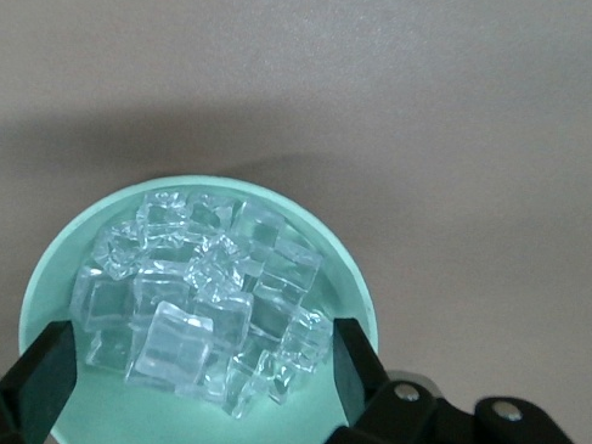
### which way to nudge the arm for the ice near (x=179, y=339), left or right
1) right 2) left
2) left

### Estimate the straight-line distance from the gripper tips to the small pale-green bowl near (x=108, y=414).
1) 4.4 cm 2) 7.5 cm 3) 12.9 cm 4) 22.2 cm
2) 7.5 cm

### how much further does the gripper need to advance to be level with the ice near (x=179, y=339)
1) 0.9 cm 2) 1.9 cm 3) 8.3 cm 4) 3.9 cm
4) 3.9 cm

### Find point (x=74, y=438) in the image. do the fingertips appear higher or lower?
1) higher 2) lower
1) higher

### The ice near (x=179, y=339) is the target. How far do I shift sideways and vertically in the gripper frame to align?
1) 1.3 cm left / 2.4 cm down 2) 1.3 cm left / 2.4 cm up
1) 1.3 cm left / 2.4 cm down

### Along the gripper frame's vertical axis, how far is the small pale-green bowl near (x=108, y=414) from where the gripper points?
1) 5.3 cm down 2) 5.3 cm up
1) 5.3 cm down

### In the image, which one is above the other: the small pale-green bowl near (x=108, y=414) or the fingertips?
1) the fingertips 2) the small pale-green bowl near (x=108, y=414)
1) the fingertips

